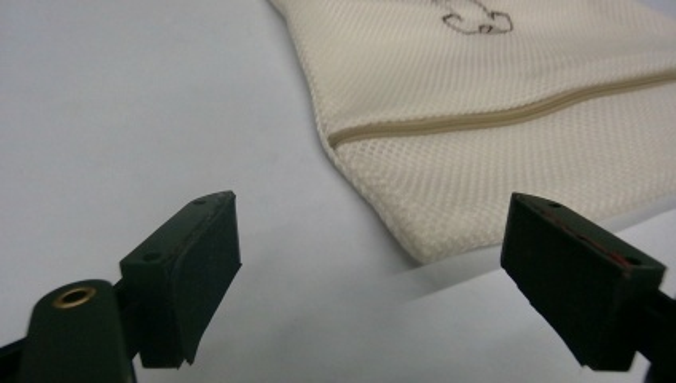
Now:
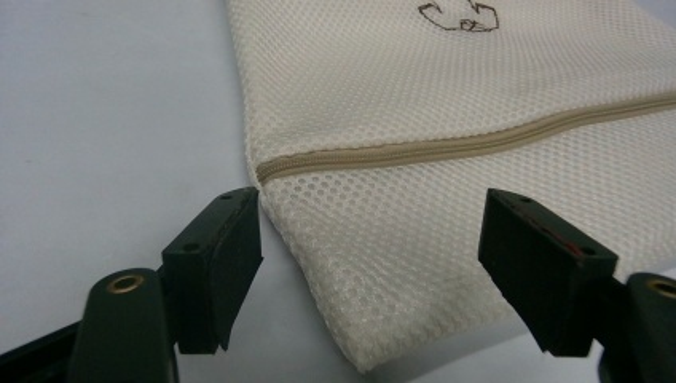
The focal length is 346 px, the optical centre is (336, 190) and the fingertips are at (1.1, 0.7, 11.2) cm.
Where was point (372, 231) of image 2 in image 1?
[423, 177]
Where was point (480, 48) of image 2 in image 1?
[498, 46]
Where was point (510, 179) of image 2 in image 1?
[532, 141]
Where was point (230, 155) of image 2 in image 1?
[305, 131]
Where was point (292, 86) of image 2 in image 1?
[348, 80]
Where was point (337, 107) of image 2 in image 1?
[385, 93]
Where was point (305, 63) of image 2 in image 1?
[355, 62]
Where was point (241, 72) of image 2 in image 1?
[306, 72]
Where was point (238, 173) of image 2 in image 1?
[313, 143]
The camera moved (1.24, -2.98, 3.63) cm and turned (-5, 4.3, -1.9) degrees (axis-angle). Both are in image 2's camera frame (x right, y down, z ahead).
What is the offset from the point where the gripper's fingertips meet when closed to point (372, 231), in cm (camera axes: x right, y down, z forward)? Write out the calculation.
In image 1: (423, 177)
Lens distortion: small
Corrected for the turn = (423, 177) rotated by (5, -4.3, 1.9) degrees = (397, 149)
Shift in y = 149 - 231 = -82 px
Pixels from centre = 149 - 190 = -41 px
Depth = (focal length * move down - pixels from centre * move ahead) / shift = (346 * (-2.98) - (-41) * 3.63) / (-82) = (-1031.08 - (-148.83)) / (-82) = -882.25 / (-82) = 10.8 cm
Right of the camera = (x - centre x) * depth / focal length = (372 - 336) * 10.8 / 346 = 1.1 cm
Down from the camera = (y - centre y) * depth / focal length = (231 - 190) * 10.8 / 346 = 1.3 cm
From the fingertips = (right, down, depth) - fingertips = (1.1, 1.3, 10.8) - (1.1, 0.7, 11.2) = (0.0, 0.6, -0.4) cm
Would closing now pinch that exact spot? yes
